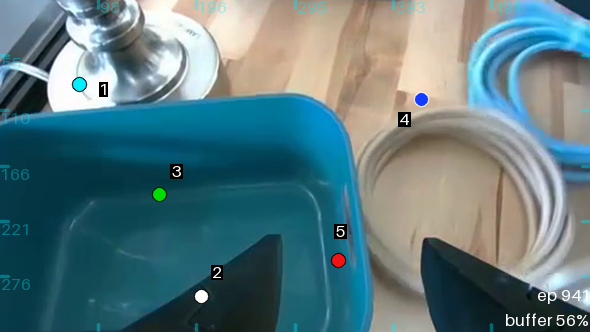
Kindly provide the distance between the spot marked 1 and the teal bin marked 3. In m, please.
0.091
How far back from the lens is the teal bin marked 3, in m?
0.276
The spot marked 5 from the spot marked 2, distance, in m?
0.184
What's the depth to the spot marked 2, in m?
0.071
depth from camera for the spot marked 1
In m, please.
0.275
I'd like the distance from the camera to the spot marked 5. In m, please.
0.246
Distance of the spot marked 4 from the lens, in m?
0.310
